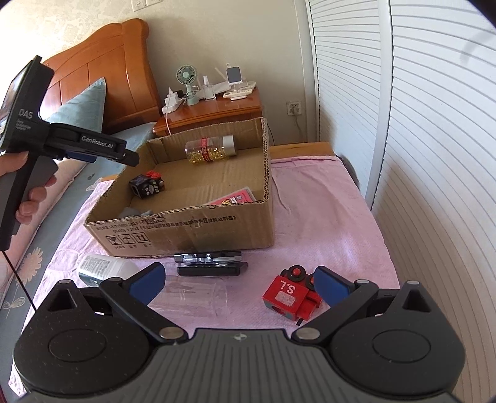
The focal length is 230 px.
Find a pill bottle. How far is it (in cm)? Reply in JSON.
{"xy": [207, 148], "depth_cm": 41.3}
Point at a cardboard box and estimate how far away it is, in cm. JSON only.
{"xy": [188, 225], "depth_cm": 25.8}
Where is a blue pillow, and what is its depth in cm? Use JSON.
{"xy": [83, 111], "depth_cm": 87.3}
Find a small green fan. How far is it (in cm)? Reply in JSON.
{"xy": [186, 73], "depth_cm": 96.0}
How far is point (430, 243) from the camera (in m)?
0.350
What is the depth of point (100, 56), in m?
0.870
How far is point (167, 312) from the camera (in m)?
0.244
